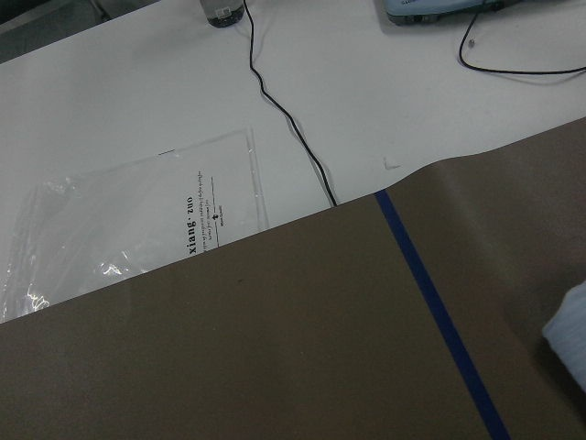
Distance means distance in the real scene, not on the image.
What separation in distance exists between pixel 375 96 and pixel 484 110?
0.137 m

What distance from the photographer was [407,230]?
336 millimetres

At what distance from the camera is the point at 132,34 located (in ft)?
2.627

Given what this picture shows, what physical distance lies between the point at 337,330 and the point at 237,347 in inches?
2.98

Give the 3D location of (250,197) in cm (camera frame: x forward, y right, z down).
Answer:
(52.4, -5.3, -3.1)

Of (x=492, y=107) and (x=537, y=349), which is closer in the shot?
(x=537, y=349)

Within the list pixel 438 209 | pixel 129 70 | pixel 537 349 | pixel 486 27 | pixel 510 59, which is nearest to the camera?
pixel 537 349

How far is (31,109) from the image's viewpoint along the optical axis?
0.744 metres

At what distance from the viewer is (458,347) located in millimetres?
282

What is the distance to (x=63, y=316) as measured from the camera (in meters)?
0.369

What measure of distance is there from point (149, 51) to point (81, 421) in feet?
2.089

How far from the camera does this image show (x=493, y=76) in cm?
54.2

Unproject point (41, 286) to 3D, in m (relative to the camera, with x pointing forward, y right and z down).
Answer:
(0.524, -0.310, 0.079)

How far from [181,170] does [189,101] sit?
139 millimetres

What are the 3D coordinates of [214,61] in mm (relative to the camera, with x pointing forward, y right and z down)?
(694, -128, -262)

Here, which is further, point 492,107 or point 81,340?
point 492,107

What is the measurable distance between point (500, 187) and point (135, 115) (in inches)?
21.47

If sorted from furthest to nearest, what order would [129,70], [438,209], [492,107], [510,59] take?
[129,70] > [510,59] > [492,107] > [438,209]

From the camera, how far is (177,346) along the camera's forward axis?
0.329m

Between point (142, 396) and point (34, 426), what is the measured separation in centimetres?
8.9

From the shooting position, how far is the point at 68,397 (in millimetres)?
328

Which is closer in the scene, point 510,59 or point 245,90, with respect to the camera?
point 510,59

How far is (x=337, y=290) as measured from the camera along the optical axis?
0.324 meters
